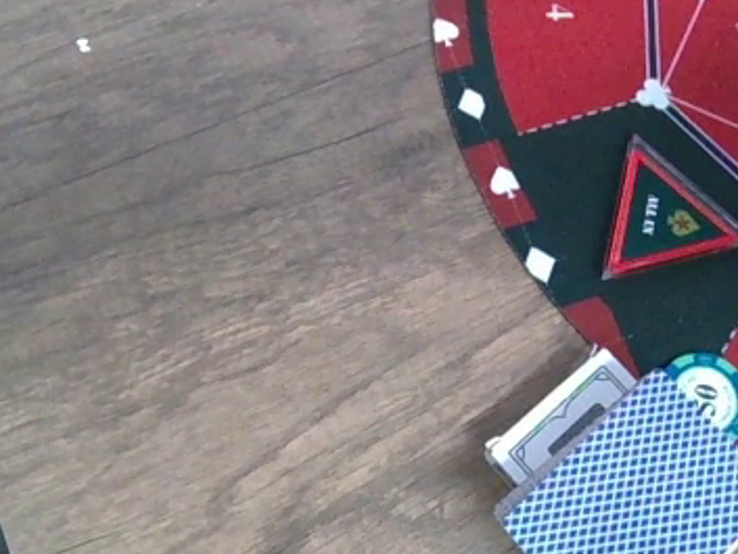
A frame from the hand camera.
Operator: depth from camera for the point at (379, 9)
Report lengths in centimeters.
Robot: 40.5 cm
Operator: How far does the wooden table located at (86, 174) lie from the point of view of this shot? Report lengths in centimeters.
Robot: 37.7 cm
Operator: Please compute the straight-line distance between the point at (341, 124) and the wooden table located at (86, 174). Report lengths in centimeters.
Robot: 11.9 cm
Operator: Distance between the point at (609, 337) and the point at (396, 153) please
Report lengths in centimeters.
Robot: 12.7 cm
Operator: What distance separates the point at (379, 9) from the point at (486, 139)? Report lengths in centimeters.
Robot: 8.8 cm
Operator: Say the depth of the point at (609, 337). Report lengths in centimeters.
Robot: 35.1 cm
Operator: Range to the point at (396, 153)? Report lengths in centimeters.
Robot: 38.0 cm
